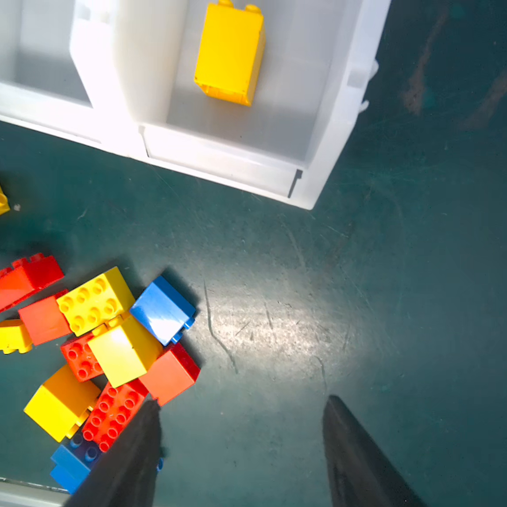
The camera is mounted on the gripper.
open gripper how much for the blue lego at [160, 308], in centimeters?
Looks like 4.0 cm.
